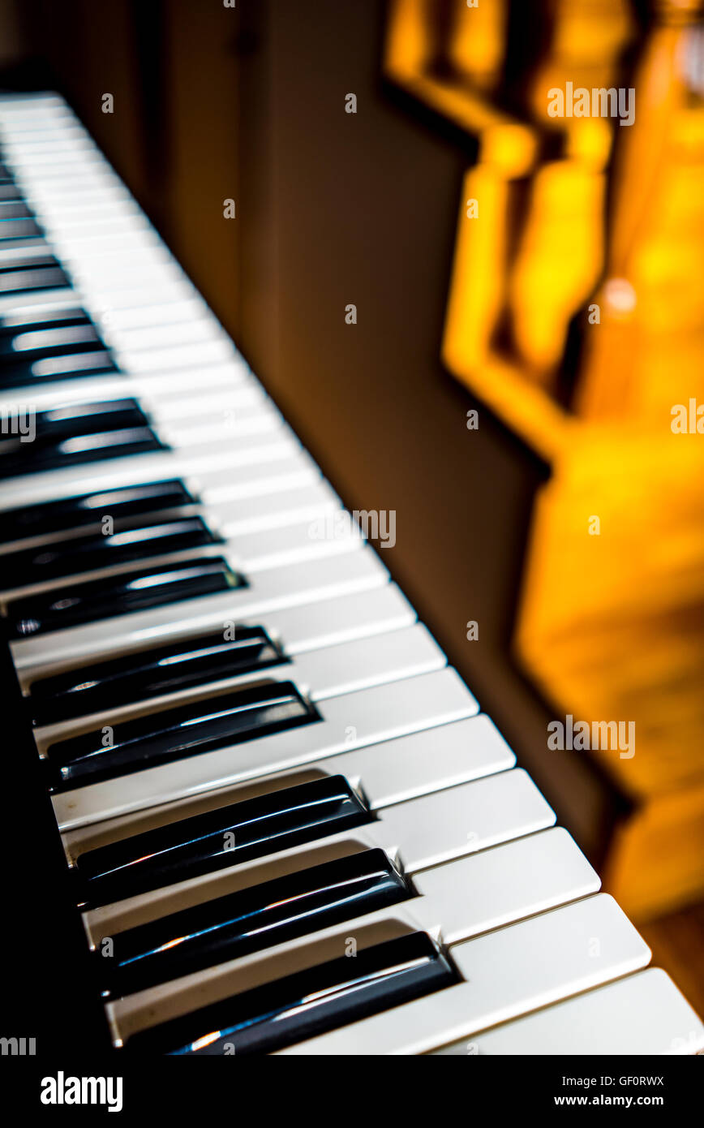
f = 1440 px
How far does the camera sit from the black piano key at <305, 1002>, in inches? about 14.1 in
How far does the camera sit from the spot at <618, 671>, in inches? about 18.7 in
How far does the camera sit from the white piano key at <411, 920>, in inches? about 14.9 in
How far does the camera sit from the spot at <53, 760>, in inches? about 16.1 in
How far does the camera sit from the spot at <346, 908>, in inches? about 14.9 in
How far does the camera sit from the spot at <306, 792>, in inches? about 15.9 in
